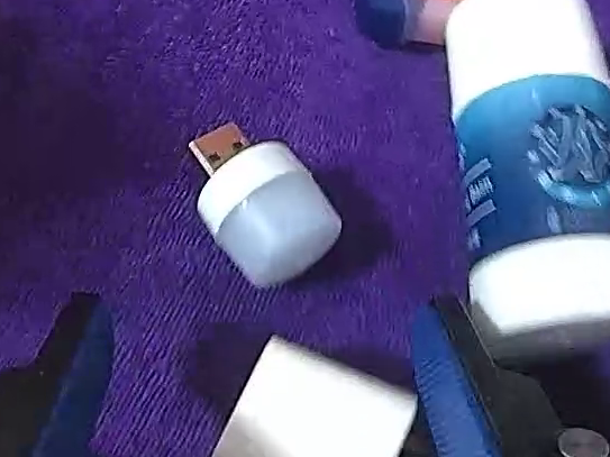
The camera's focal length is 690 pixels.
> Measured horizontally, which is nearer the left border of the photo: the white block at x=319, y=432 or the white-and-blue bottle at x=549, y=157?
the white block
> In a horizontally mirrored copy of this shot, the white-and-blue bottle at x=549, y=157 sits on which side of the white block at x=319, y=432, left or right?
left
